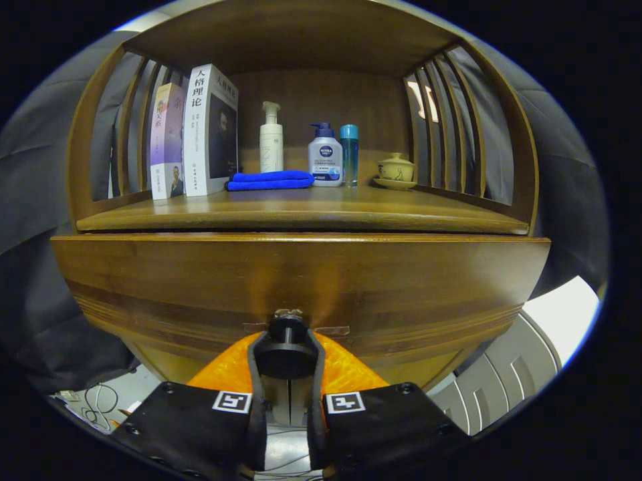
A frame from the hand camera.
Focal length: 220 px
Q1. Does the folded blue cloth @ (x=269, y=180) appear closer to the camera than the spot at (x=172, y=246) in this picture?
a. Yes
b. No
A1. b

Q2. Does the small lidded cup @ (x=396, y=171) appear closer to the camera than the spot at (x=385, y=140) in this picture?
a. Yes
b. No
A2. a

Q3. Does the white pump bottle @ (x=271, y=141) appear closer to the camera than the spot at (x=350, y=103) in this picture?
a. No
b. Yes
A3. b

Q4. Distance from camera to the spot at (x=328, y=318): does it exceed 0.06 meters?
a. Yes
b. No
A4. a

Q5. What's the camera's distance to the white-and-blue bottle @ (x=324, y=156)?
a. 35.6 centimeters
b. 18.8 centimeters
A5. a

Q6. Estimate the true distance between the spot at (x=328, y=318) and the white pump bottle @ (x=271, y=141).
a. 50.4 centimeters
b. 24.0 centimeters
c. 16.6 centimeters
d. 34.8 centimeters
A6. d

